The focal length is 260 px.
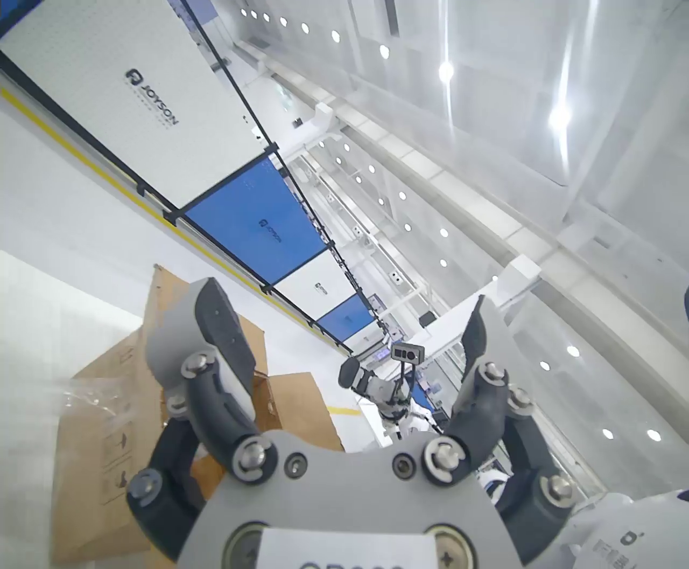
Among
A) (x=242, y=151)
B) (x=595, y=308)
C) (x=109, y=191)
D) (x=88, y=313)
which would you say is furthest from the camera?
(x=595, y=308)

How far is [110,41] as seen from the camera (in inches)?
52.85

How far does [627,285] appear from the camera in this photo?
17.237 feet

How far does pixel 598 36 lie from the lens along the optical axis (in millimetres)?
3429

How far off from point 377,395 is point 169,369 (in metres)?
0.462

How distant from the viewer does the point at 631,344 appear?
195.67 inches

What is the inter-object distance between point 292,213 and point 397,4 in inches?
255.04

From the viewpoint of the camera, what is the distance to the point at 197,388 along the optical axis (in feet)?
0.238

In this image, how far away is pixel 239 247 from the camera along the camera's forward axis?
9.077ft

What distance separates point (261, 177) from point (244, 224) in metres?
0.529

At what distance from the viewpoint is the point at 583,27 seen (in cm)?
352.2

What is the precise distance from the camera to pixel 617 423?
6.021m

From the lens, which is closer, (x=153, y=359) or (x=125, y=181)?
(x=153, y=359)

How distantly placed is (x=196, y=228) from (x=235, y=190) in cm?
53.1

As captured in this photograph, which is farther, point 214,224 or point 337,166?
point 337,166

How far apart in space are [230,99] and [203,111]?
21.7 cm

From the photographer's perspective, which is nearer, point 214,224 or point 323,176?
point 214,224

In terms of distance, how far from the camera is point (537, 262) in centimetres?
606.7

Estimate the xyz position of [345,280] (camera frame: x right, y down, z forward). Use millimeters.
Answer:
(-80, -56, 4002)

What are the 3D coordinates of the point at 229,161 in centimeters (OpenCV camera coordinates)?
(-104.1, -104.7, 214.9)

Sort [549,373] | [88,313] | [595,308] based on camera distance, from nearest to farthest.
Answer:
[88,313]
[595,308]
[549,373]

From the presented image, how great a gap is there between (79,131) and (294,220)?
1784 mm

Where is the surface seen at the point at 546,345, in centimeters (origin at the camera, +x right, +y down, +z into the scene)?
(532.9, 167.6, 684.3)
